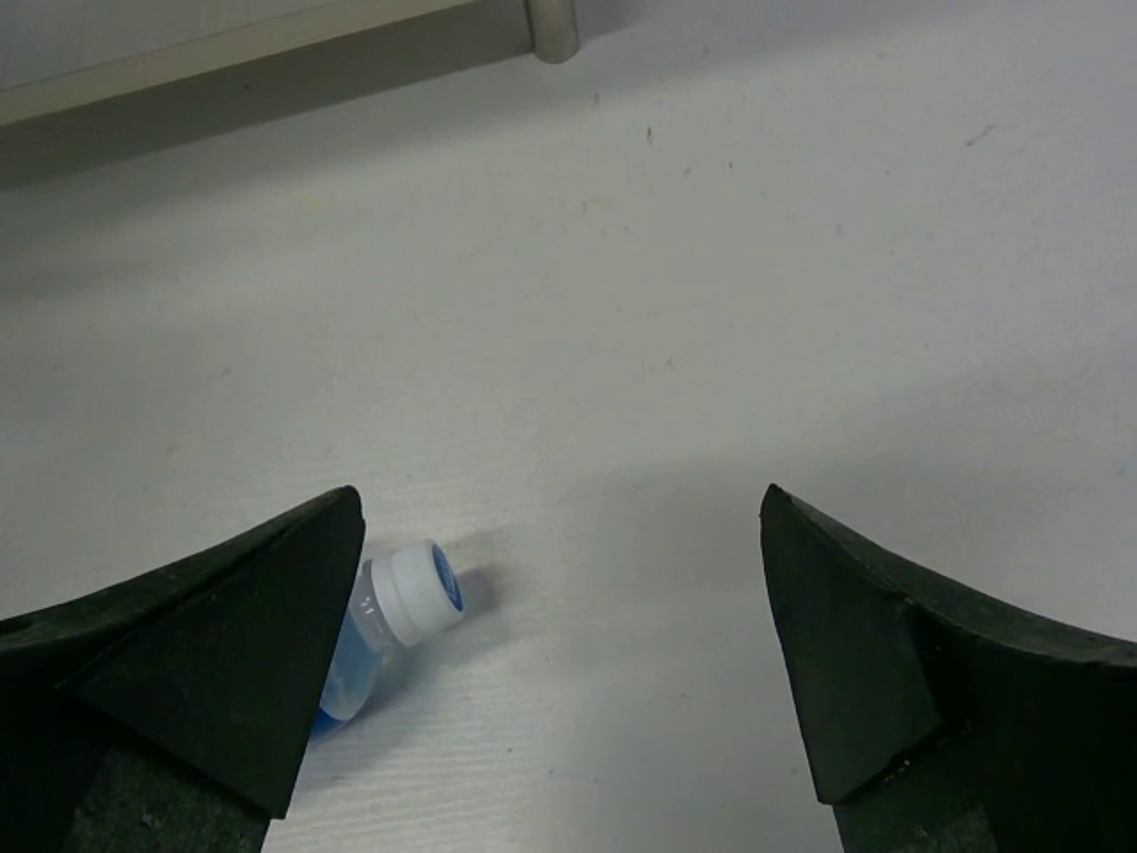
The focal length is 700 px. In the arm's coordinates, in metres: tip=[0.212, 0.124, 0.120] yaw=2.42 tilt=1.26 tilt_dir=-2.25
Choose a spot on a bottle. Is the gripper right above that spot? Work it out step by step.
Bottle: pixel (404, 603)
Spot straight below the gripper: (615, 590)
Error right in the picture ≈ -0.062 m
Error up in the picture ≈ -0.009 m
Picture right, in the arm's axes = (cos(yaw), sin(yaw)) = (cos(2.42), sin(2.42)) = (-0.751, 0.661)
Picture up, in the arm's axes = (-sin(yaw), cos(yaw)) = (-0.661, -0.751)
Move = error right · picture right + error up · picture up = -0.062 · (-0.751, 0.661) + (-0.009) · (-0.661, -0.751) = (0.053, -0.034) m
Target = tip + move = (0.212, 0.124) + (0.053, -0.034) = (0.265, 0.090) m
Length of the move = √(0.053² + (-0.034)²) = 0.063 m
Lined up (within 0.02 m)? 0.063 ≥ 0.02, so no
